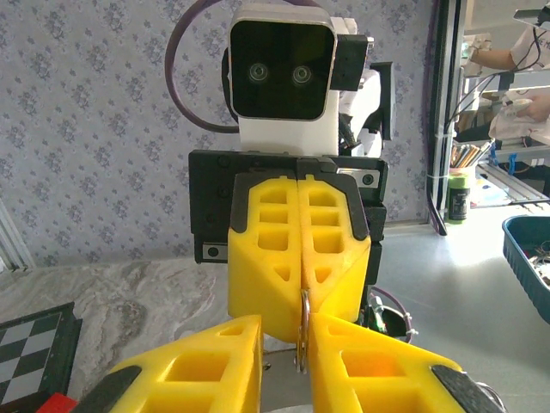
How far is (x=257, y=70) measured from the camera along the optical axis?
0.142 metres

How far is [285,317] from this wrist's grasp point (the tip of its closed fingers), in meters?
0.007

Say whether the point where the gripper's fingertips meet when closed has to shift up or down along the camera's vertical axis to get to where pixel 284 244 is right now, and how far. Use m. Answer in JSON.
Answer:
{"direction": "up", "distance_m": 0.022}

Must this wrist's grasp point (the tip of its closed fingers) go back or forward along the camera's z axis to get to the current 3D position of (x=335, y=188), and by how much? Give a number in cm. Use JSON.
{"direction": "forward", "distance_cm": 4.7}

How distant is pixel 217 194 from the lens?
16.4 cm

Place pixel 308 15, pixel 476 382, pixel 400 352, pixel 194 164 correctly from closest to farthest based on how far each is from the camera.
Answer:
pixel 400 352
pixel 308 15
pixel 194 164
pixel 476 382

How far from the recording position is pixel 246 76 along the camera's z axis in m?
0.144

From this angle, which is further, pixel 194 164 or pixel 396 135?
pixel 396 135

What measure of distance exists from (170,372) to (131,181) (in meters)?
0.772

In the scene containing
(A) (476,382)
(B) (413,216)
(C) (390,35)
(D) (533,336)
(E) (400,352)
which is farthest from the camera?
(B) (413,216)

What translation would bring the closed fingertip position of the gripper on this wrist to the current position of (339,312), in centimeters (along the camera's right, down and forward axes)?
(1.8, -0.1, 1.4)

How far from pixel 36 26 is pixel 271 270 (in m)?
0.785

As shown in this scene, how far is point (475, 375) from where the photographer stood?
1.396ft

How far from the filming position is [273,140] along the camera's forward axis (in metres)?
0.173

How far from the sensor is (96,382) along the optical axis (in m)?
0.482

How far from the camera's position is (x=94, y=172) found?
2.483ft

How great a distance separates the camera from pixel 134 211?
797mm

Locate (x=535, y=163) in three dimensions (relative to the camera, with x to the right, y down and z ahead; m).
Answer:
(0.789, -0.135, 1.025)

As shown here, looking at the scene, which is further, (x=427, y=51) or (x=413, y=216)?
(x=413, y=216)

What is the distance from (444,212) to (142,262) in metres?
0.679

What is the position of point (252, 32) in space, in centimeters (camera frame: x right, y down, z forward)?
(-1.1, -6.9, 13.1)

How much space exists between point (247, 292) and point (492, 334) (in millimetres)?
507

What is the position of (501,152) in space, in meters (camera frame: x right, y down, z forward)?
(0.669, -0.164, 1.004)

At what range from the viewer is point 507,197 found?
82.3 centimetres

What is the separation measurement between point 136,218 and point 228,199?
71.3 cm

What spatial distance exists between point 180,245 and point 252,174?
0.737 metres

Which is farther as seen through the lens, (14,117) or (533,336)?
(14,117)
